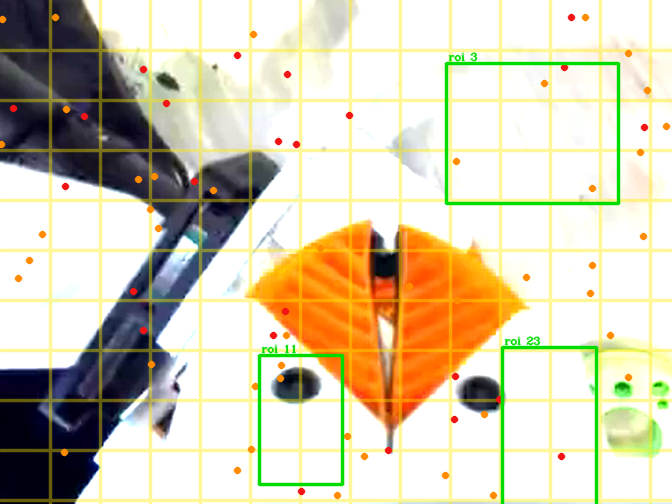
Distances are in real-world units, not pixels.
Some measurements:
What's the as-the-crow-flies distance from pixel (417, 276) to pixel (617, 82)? 23 centimeters
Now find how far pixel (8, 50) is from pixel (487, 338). 37 centimeters
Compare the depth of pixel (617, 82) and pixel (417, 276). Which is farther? Pixel (617, 82)
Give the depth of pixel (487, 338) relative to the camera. 15 centimeters
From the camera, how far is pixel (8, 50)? 41 centimeters
